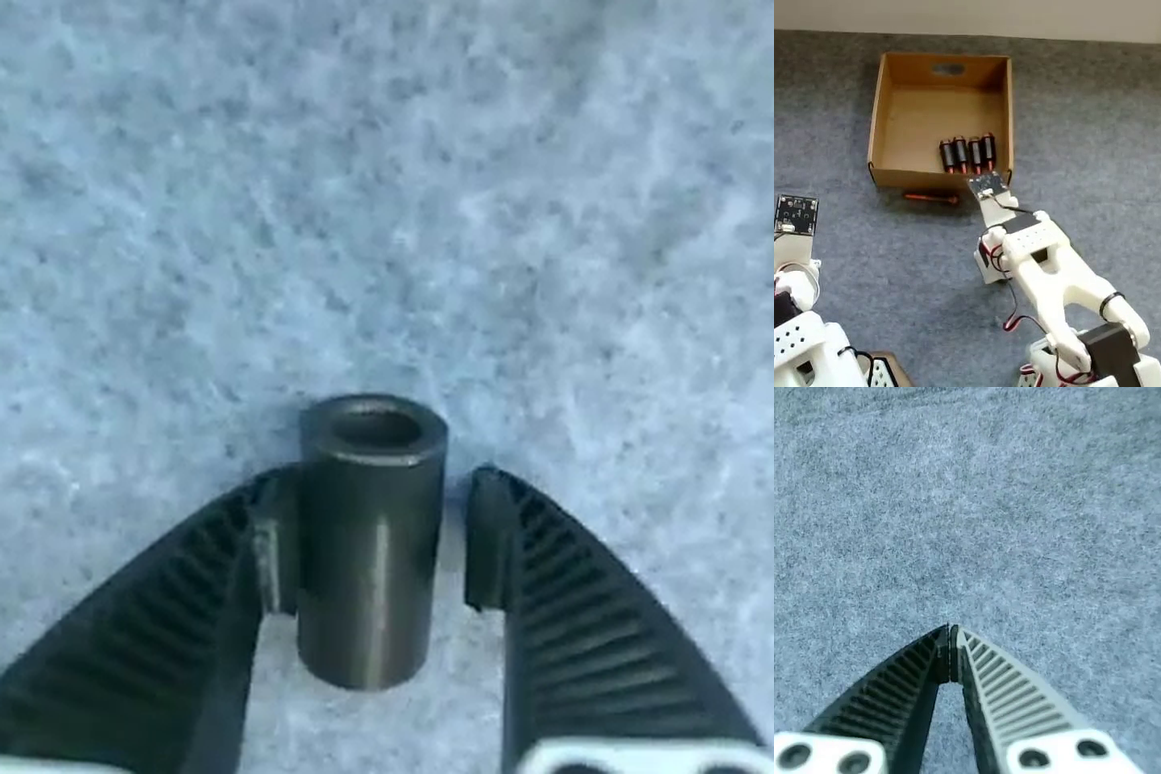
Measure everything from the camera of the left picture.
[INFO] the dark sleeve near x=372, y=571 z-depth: 10.8 cm
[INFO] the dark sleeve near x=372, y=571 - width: 2.2 cm
